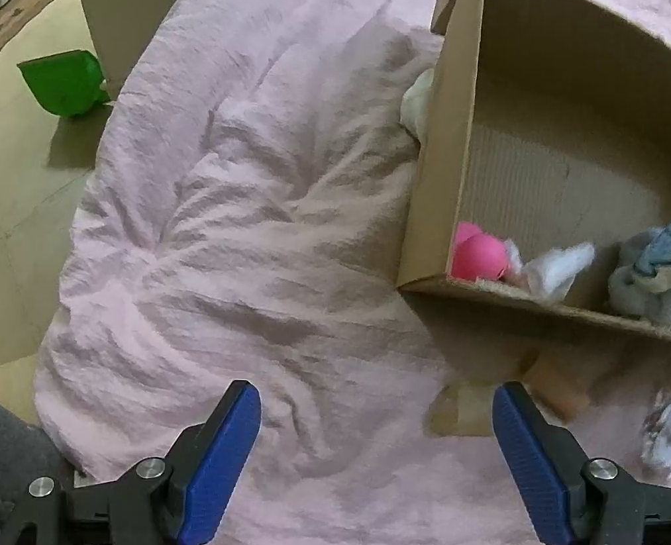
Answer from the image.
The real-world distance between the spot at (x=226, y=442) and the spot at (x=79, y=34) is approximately 1.739 m.
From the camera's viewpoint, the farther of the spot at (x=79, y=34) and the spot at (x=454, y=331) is the spot at (x=79, y=34).
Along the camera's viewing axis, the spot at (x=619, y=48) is 0.183 m out.
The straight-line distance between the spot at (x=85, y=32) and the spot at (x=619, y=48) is 1.693 m.
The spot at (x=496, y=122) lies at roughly 0.257 m from the camera.
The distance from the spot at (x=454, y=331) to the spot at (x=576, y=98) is 0.208 m.
